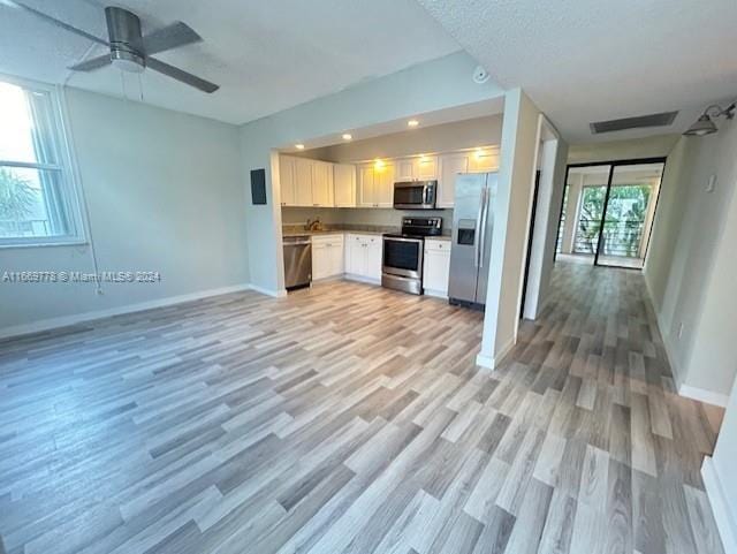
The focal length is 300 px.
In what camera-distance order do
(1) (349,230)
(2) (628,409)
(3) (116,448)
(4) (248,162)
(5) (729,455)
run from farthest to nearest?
1. (1) (349,230)
2. (4) (248,162)
3. (2) (628,409)
4. (3) (116,448)
5. (5) (729,455)

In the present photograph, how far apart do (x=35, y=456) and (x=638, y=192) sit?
11.0 m

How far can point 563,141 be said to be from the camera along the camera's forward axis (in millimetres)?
3859

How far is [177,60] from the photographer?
8.77ft

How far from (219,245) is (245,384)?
123 inches

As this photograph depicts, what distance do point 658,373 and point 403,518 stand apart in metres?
2.72

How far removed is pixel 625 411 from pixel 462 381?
111 cm

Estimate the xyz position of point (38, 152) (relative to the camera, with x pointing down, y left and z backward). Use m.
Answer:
(-1.36, 3.62, -3.31)

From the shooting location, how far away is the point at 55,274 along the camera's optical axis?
137 inches

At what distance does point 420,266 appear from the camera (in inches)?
192

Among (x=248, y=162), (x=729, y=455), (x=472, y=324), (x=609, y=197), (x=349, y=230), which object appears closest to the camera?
(x=729, y=455)

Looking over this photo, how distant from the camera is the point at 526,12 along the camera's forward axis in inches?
53.8

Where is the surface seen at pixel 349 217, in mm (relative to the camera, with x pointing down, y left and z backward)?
(-1297, 412, -6543)

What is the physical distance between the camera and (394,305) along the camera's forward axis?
14.5 ft

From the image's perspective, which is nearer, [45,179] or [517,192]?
[517,192]

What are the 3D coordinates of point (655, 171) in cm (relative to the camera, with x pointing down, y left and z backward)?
(-254, -690, -725)

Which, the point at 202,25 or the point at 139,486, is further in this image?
the point at 202,25

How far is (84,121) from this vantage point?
11.4 ft

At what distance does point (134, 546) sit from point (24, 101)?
442 centimetres

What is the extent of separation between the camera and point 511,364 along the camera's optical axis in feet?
9.12

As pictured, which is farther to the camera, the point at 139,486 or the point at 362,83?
the point at 362,83

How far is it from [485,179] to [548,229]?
102 centimetres

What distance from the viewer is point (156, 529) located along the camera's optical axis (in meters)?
1.33
